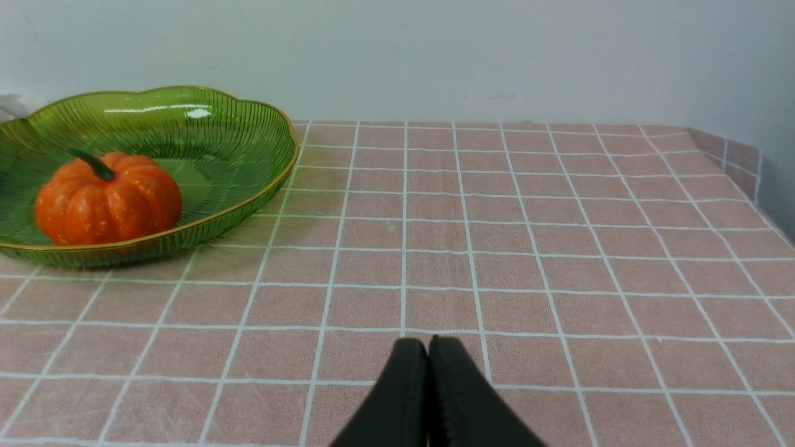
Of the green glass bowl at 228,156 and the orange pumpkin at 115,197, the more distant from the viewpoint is the green glass bowl.
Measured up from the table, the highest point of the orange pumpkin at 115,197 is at 2 inches.
